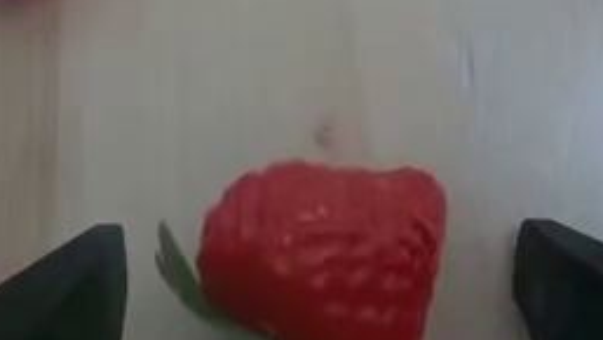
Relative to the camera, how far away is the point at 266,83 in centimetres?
12.4

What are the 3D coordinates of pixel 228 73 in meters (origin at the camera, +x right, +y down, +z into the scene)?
(-0.012, -0.016, 0.125)

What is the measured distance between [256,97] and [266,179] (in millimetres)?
28

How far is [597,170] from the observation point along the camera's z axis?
116 millimetres

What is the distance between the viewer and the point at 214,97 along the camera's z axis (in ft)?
0.410

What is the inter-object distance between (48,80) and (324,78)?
4.8cm

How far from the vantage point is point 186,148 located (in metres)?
0.124

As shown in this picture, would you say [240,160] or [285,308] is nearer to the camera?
[285,308]

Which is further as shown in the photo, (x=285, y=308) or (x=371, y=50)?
(x=371, y=50)

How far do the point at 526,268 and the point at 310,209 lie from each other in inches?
1.27

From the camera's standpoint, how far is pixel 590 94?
118mm

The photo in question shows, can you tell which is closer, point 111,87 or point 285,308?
point 285,308

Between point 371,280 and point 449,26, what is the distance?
0.048 meters

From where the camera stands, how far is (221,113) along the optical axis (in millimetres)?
124

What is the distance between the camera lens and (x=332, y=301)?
0.300 feet

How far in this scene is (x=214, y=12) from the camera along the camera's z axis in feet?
0.418

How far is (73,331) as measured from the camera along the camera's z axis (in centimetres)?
8.2

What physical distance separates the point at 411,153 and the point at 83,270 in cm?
5.5

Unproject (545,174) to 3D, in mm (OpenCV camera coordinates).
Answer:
(36, 0, 117)

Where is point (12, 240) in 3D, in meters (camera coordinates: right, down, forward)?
(-0.048, 0.012, 0.126)

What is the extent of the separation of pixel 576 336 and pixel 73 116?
8.4cm
